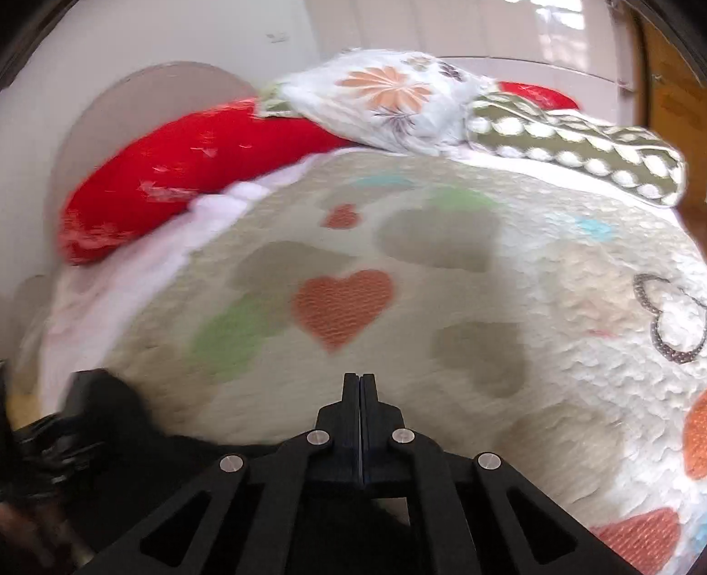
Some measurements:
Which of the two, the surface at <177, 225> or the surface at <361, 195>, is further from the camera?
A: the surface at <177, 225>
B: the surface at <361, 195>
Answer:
A
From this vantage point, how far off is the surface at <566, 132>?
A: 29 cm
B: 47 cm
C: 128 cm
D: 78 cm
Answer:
A
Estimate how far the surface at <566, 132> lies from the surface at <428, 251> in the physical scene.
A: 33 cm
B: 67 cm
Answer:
A
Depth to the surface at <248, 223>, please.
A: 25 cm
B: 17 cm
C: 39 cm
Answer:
C
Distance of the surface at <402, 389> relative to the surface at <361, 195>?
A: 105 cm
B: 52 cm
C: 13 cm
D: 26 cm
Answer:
D
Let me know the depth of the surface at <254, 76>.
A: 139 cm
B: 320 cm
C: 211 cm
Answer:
A
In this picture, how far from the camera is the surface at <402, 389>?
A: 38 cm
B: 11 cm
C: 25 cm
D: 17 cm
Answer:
D
